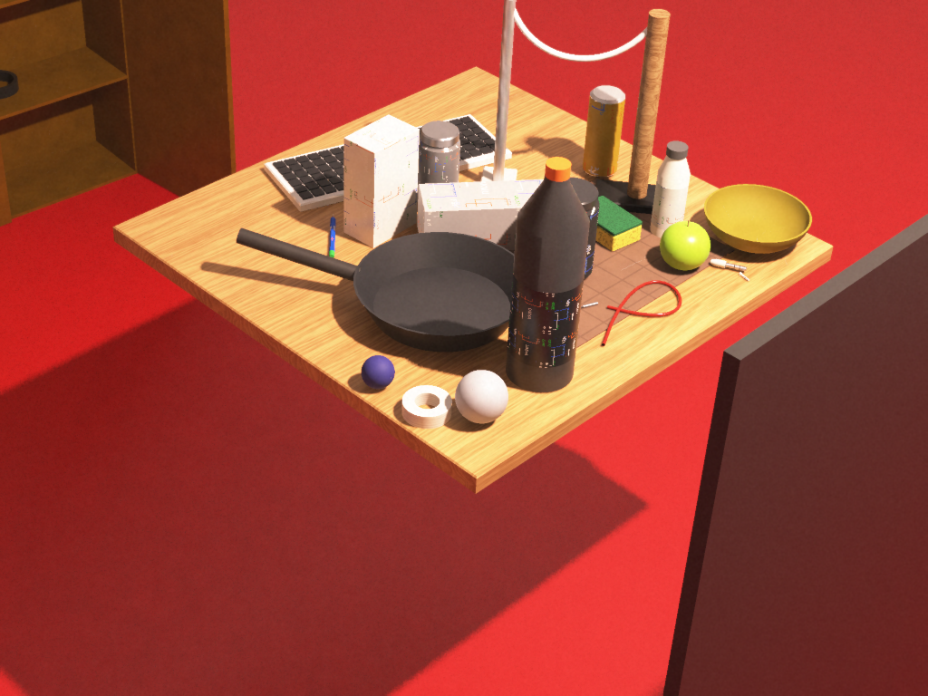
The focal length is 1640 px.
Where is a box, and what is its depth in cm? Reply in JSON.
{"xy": [381, 180], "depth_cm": 227.5}
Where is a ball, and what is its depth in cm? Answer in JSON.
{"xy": [378, 372], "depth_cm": 205.2}
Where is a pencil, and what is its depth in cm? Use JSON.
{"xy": [332, 236], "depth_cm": 233.7}
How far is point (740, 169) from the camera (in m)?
4.072
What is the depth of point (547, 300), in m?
1.999
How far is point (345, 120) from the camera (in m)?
4.182
